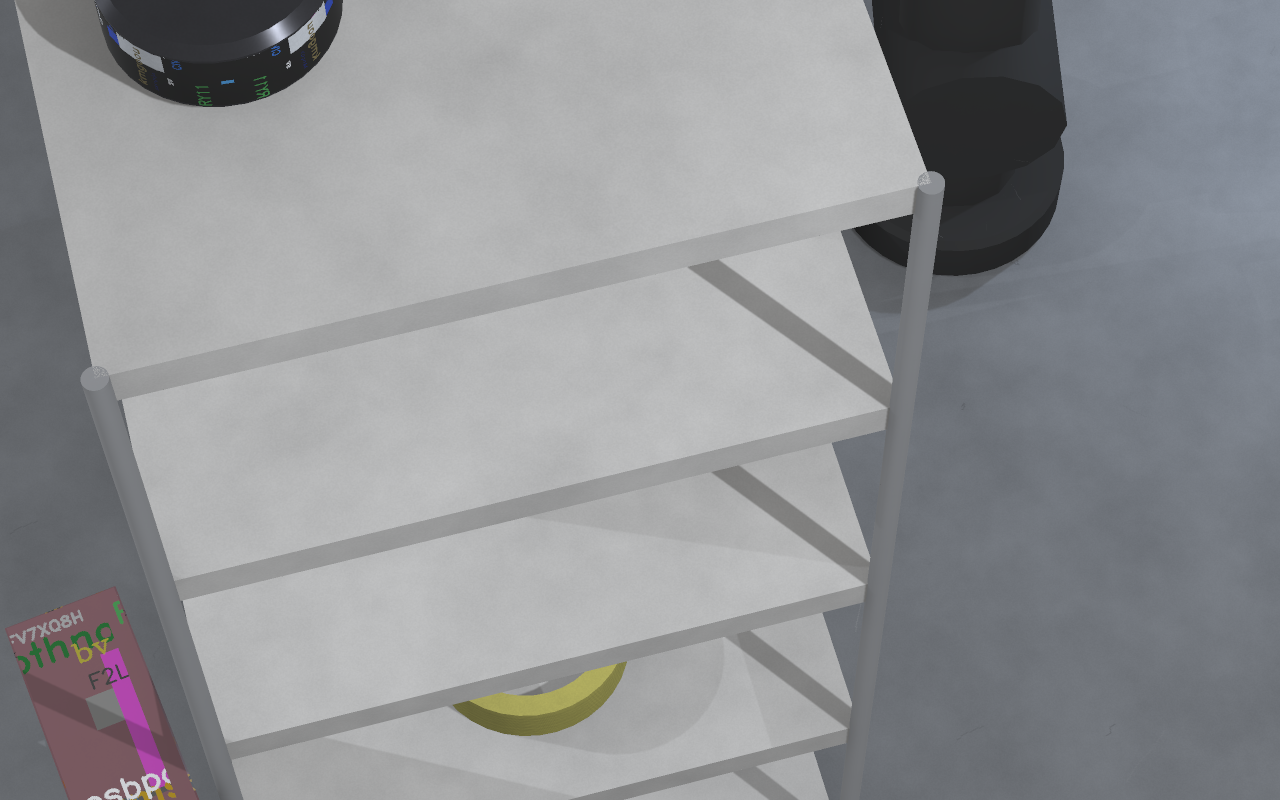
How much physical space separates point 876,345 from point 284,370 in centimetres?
23.0

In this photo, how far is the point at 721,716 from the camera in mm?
1493

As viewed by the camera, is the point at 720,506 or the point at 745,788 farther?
the point at 745,788

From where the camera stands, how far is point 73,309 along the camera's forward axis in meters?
1.807

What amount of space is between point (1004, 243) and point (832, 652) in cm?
36.8

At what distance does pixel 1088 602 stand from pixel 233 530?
0.656 meters

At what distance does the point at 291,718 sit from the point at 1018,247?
63.9 centimetres

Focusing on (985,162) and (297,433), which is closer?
(297,433)

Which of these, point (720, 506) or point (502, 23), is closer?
point (502, 23)

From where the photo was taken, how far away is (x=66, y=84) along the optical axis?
1.101 metres

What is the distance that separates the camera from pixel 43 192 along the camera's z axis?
72.65 inches

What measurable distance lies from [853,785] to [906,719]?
0.143m

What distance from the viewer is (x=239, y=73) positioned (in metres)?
1.076

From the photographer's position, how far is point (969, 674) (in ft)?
5.551

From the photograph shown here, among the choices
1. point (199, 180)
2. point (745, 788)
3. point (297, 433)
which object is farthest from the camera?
point (745, 788)

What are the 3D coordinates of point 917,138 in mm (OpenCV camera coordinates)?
(149, -141, 1703)

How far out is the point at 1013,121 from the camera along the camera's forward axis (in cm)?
169.2

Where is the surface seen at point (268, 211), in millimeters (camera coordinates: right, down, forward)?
(-126, -64, 1075)

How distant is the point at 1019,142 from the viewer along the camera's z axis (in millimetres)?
1710

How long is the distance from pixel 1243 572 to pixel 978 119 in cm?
28.6

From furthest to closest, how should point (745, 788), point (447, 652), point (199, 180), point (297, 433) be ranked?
point (745, 788) > point (447, 652) > point (297, 433) > point (199, 180)

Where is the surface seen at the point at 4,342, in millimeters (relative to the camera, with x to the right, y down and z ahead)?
(-361, -33, 1797)

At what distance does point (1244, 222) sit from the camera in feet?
5.998
